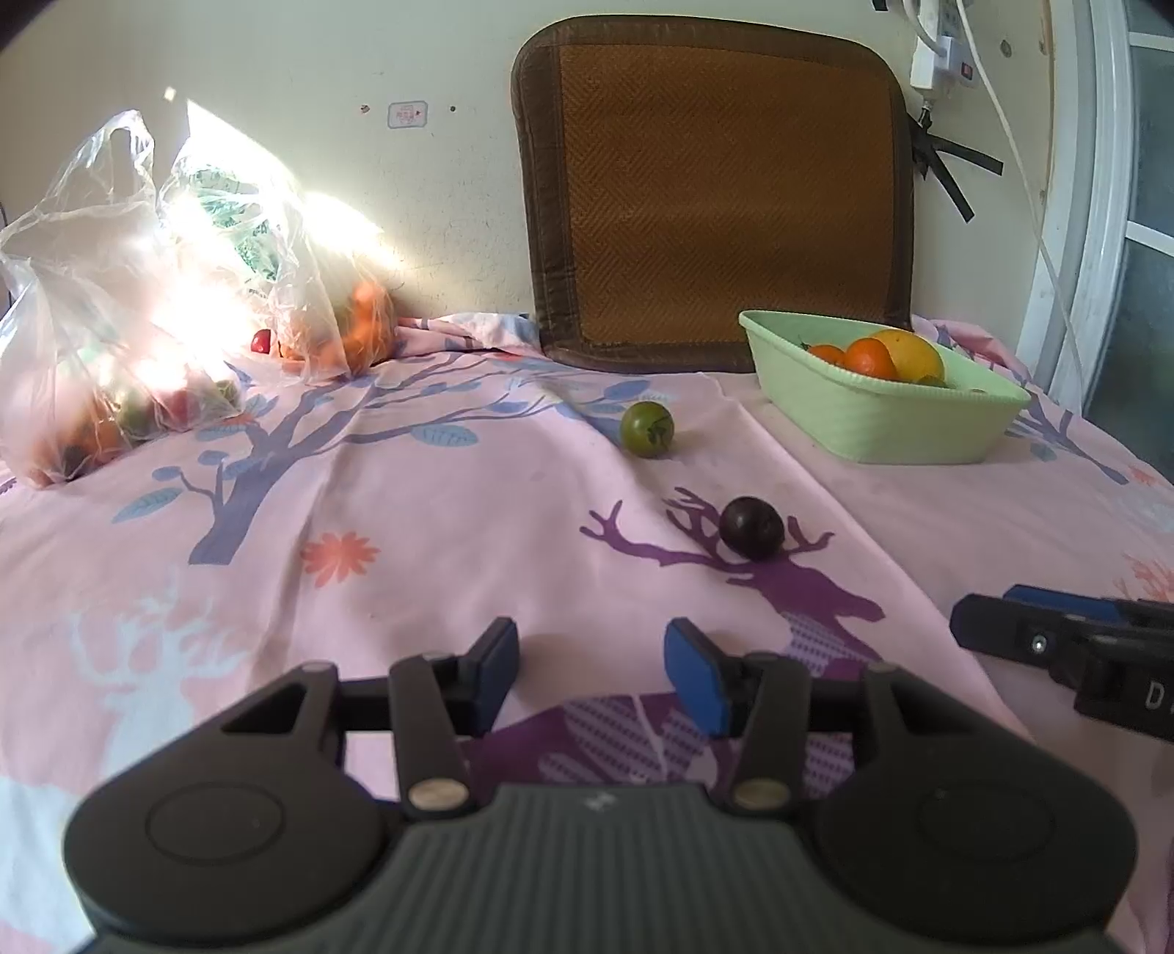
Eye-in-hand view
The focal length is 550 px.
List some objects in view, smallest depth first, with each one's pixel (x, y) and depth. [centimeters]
- dark purple round fruit: [750, 526], 19.9 cm
- green round fruit: [647, 429], 26.2 cm
- light green plastic basket: [855, 417], 26.5 cm
- orange fruit: [868, 357], 27.7 cm
- yellow fruit: [915, 359], 30.1 cm
- clear plastic bag: [326, 311], 33.5 cm

